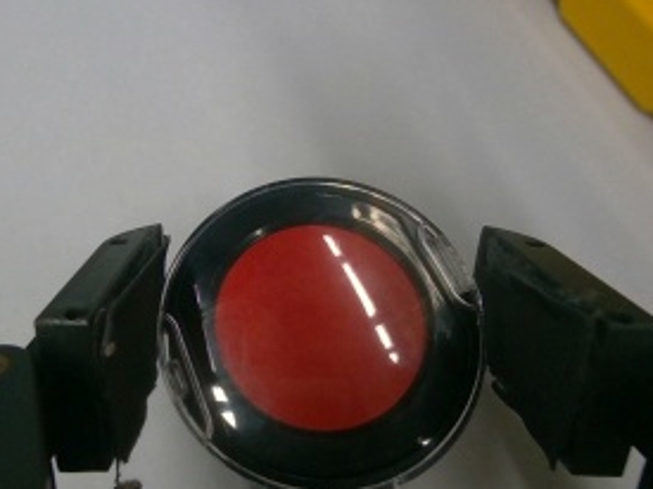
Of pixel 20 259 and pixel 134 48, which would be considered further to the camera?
pixel 134 48

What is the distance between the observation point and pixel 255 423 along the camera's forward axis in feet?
0.263

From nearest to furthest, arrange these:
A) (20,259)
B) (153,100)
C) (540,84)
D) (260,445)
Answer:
1. (260,445)
2. (20,259)
3. (153,100)
4. (540,84)

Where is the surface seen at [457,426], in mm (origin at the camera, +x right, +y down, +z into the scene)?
(20, 28, 84)

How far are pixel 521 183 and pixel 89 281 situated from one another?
144 mm

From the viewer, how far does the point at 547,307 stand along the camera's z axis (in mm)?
77

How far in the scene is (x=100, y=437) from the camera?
6.4 centimetres

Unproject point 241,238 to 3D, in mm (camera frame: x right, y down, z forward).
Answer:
(-15, -1, 89)

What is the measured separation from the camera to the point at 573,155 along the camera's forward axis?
18.2 centimetres

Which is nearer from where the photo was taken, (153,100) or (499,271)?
(499,271)

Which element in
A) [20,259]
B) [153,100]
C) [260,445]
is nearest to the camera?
[260,445]

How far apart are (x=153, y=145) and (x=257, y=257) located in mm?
94

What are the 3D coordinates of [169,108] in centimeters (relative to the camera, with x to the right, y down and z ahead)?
(-5.3, -4.7, 17.0)

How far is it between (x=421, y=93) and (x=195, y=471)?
0.141 m

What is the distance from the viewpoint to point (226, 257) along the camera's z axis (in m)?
0.088

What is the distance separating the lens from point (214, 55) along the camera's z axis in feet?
0.594

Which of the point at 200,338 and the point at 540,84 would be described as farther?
the point at 540,84

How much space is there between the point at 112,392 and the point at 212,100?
128 mm

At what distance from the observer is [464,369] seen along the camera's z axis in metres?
0.086

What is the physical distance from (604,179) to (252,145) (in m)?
0.116

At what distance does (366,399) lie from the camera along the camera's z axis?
8.2 cm

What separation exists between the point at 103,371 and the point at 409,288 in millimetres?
50

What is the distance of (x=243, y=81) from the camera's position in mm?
178
